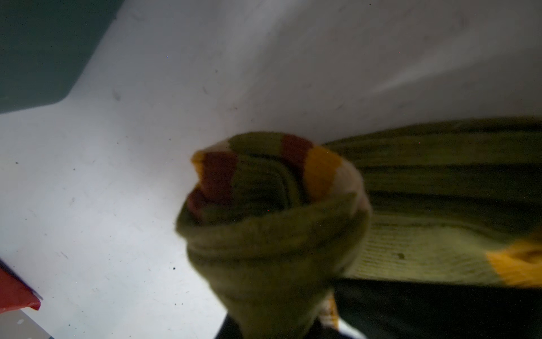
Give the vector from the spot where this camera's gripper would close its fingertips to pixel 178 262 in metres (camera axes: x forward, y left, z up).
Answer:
(0.038, 0.063, -0.012)

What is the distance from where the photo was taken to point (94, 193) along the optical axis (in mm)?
125

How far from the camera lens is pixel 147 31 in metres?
0.073

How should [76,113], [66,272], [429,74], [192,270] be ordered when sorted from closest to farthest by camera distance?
[429,74]
[76,113]
[192,270]
[66,272]

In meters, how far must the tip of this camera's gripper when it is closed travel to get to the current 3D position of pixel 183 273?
0.078

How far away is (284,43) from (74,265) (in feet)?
0.844

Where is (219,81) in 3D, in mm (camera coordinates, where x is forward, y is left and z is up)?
(74, 20, 30)

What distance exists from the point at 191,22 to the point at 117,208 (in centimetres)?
11.9

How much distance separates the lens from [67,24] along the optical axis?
0.065 m

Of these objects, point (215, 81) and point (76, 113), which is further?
point (76, 113)

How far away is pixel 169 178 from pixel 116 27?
0.064 metres

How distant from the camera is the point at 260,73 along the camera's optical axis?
0.068 metres

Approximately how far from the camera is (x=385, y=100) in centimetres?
6.2

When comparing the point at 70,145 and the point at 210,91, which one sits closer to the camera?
the point at 210,91

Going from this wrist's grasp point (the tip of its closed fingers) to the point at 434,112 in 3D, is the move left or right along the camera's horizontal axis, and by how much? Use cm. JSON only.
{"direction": "right", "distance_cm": 5.3}

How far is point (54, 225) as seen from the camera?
0.159 meters

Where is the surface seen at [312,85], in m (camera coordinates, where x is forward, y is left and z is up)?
(0.066, -0.015, 0.026)

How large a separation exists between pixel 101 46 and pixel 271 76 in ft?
0.250

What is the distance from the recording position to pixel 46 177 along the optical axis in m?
0.133

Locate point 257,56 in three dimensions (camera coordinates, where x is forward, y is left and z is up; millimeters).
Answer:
(67, 4, 35)

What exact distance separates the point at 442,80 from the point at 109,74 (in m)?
0.128

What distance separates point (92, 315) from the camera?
223 millimetres

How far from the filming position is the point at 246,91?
0.072 meters

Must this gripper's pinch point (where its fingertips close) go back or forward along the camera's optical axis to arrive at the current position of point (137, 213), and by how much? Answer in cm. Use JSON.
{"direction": "forward", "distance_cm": 2.8}

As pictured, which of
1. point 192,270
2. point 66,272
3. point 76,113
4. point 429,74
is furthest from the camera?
point 66,272

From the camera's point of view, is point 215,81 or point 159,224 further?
point 159,224

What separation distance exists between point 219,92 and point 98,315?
295 millimetres
